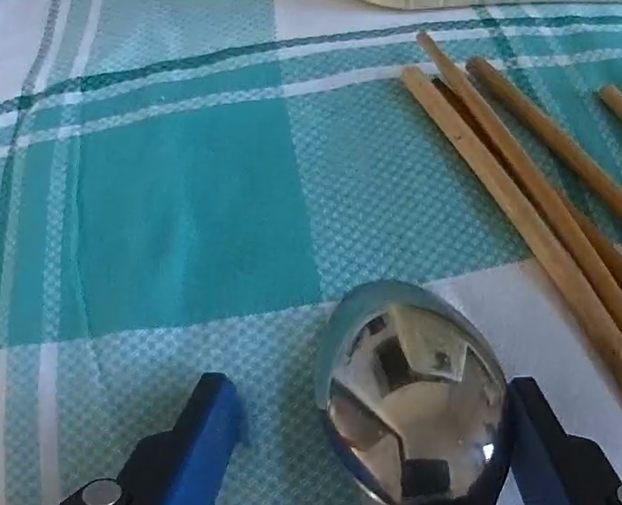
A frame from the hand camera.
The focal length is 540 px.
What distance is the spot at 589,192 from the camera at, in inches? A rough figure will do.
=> 6 inches
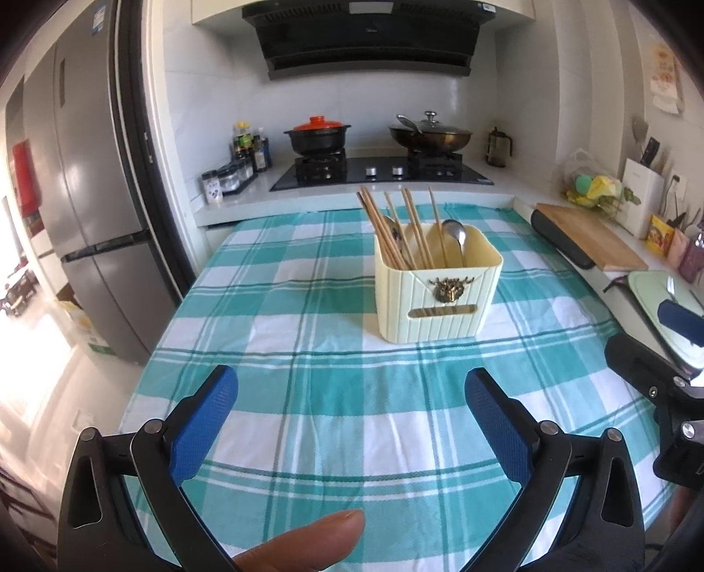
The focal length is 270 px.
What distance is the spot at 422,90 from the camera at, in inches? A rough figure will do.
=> 38 inches
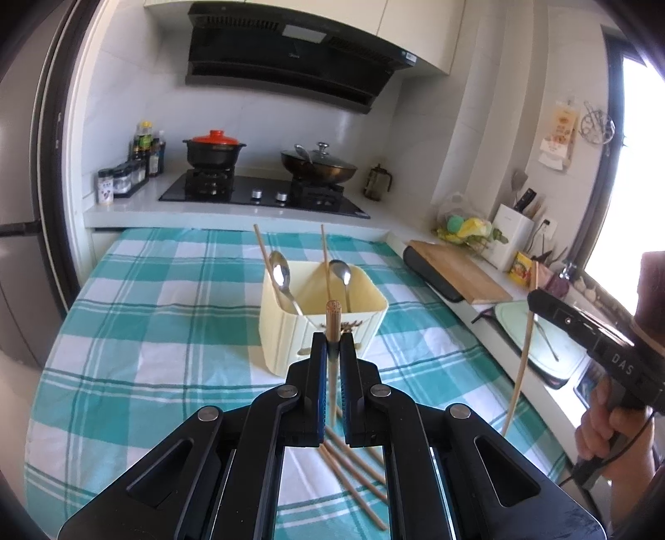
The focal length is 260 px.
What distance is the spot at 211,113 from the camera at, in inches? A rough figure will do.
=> 36 inches
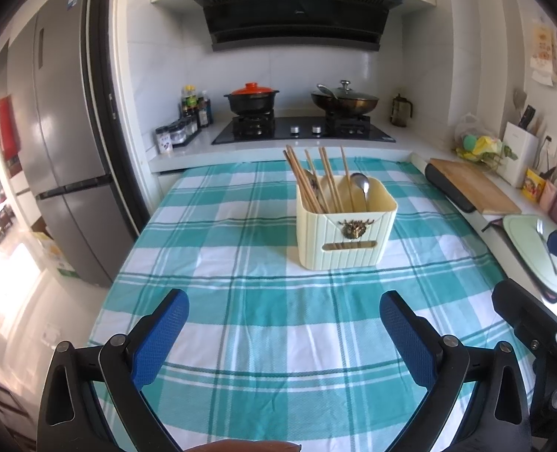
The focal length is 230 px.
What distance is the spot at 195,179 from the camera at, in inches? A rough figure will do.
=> 28 inches
